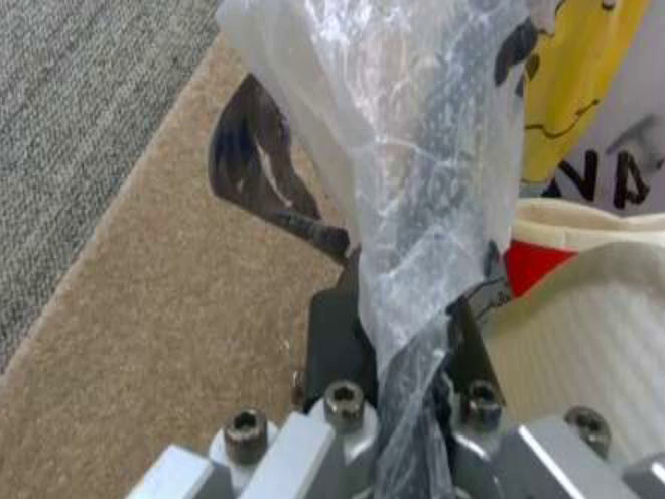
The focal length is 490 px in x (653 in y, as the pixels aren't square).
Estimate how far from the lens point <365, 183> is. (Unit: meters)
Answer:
About 0.11 m
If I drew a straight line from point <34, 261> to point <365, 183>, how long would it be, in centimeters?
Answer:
About 31 cm
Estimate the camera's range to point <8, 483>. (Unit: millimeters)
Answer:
About 275 mm
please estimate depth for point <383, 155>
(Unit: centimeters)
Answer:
About 11 cm
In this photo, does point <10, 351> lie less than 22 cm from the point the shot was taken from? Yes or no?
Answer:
No
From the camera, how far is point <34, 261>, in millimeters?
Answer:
About 338 mm
